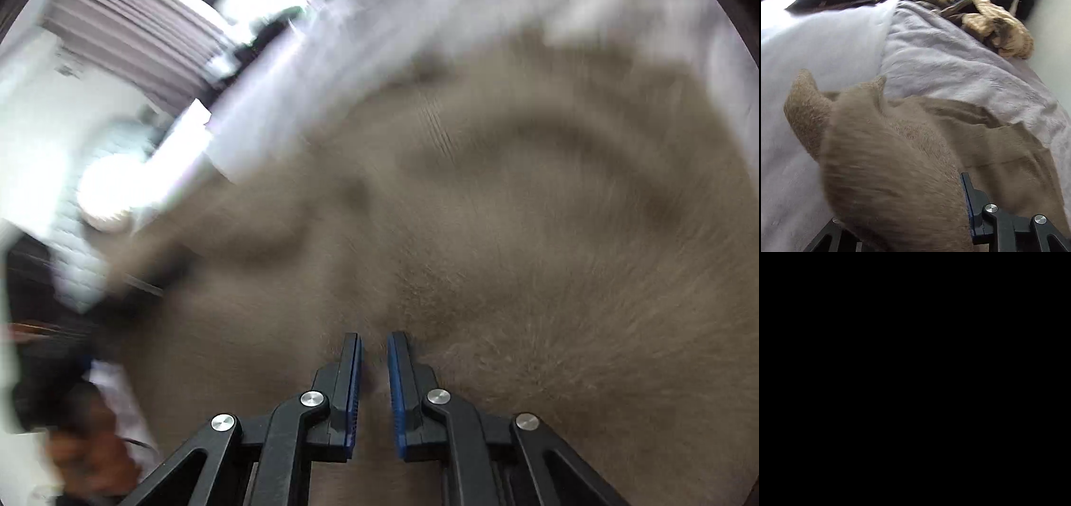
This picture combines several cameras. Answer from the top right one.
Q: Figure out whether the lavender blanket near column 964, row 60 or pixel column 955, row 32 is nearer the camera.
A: The lavender blanket near column 964, row 60 is in front.
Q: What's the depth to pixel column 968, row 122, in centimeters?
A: 25.5 centimeters, roughly.
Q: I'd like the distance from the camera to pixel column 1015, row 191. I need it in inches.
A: 7.7 inches.
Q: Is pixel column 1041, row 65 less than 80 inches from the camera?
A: Yes
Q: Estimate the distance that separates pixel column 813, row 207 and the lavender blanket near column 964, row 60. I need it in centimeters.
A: I'd say 39.5 centimeters.
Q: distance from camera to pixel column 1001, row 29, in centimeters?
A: I'd say 44.9 centimeters.
